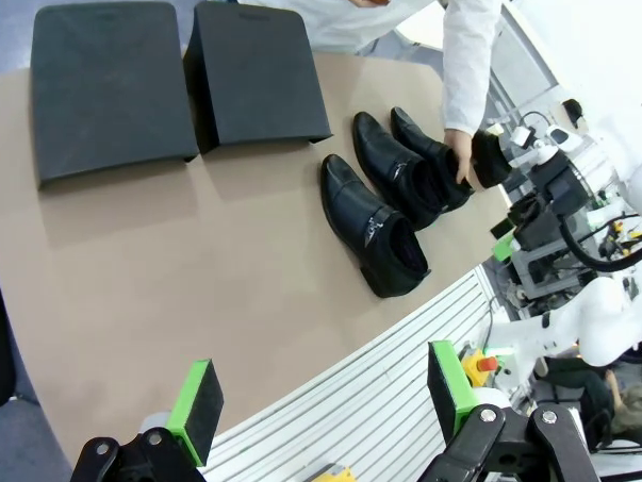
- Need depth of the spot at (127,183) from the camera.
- 48.0 centimetres.
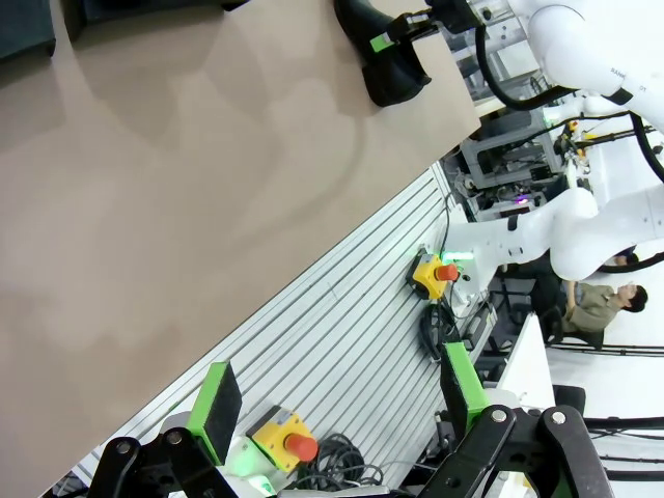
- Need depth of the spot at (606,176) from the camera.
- 217.6 centimetres.
